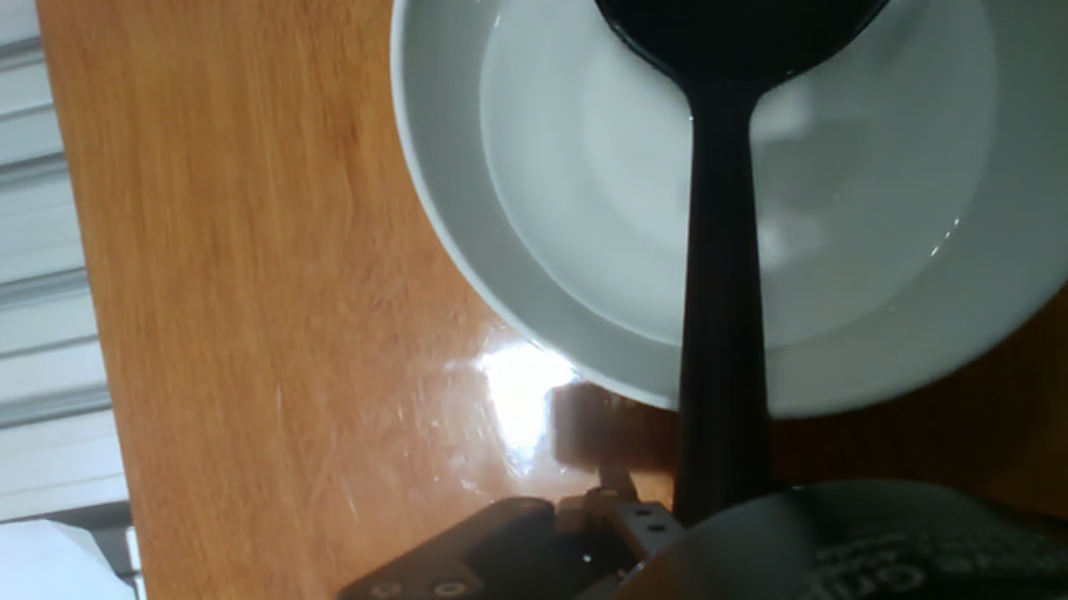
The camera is 26.3 cm above the tabletop.
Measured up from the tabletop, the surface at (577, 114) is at 1.9 cm.
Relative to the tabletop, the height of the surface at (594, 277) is 2.8 cm.
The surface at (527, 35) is 2.5 cm above the tabletop.
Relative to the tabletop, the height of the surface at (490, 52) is 3.2 cm.
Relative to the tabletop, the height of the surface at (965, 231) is 4.4 cm.
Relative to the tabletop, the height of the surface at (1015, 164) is 4.9 cm.
